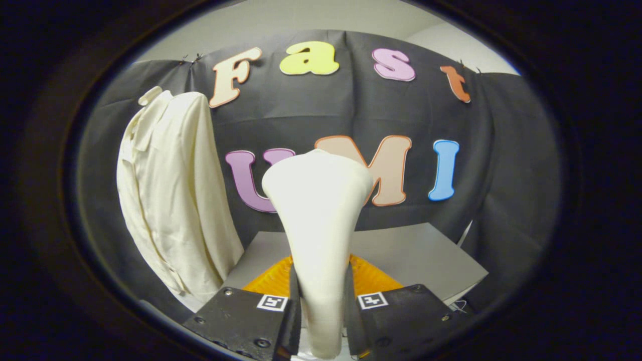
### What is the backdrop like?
The backdrop is dark, black-looking fabric hung across the wall.

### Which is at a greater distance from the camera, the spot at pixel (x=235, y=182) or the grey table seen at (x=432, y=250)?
the spot at pixel (x=235, y=182)

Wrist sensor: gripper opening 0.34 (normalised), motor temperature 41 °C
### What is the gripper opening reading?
0.34 (normalised)

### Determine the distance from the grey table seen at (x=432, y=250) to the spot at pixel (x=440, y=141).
18.3 inches

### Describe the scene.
A gripper with black and orange-yellow parts holds a smooth white object with a wide, rounded top. Cream fabric hangs on the left, and a grey table stands behind the gripper. Colourful letters spelling "Fast UMI" are on a dark backdrop.

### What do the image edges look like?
The edges are black, surrounding a rounded, distorted wide-angle view.

